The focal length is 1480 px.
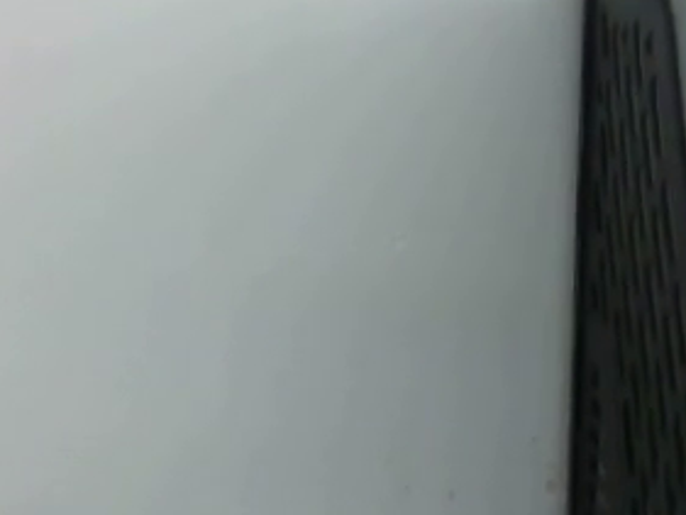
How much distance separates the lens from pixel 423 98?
1.928ft

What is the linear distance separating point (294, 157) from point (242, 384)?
0.098 meters

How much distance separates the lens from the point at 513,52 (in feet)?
1.924

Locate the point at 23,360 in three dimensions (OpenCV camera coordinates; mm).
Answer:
(-129, 41, 598)

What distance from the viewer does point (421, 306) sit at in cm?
61.1

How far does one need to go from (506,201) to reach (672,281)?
11.9cm

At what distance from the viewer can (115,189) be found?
58.5 cm

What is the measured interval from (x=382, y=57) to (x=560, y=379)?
6.17 inches

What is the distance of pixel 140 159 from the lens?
582mm

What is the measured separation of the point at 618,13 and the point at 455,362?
16.8 centimetres

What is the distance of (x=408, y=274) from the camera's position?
60.7cm

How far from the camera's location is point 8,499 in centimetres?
61.3

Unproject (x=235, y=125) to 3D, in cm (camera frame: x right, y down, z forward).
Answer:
(-4.2, -5.2, 58.3)

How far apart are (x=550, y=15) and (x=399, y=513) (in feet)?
0.716

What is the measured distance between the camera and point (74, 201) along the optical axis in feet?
1.915

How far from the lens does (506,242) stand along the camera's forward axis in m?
0.607

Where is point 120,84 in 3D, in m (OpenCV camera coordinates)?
(-0.086, -0.068, 0.574)

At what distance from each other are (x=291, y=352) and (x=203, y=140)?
3.78 inches
